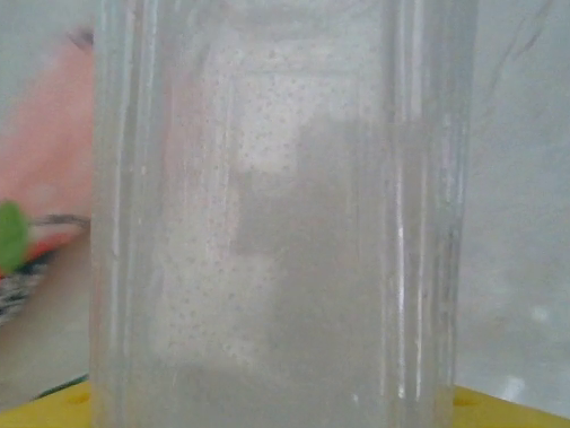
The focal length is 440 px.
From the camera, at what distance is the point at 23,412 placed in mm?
71

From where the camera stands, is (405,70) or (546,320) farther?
(405,70)

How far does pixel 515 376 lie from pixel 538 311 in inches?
1.16

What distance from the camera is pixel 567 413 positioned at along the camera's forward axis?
17.8 cm

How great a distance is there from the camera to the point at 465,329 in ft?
0.613

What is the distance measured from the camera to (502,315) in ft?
0.619

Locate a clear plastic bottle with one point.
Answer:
(278, 234)

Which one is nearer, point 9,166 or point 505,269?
point 9,166

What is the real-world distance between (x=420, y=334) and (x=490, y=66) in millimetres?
134

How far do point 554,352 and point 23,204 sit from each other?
0.212m

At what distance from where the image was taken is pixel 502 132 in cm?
21.1

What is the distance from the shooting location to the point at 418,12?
22.2 centimetres

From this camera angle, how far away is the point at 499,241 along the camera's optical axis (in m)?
0.197

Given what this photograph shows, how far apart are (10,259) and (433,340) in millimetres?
163

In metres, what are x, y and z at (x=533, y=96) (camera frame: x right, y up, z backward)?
(0.117, 0.055, -0.216)

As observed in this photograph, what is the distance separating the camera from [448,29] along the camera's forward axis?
224 millimetres

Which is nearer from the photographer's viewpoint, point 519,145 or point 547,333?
point 547,333

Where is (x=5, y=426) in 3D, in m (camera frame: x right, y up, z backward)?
(-0.045, -0.034, -0.067)
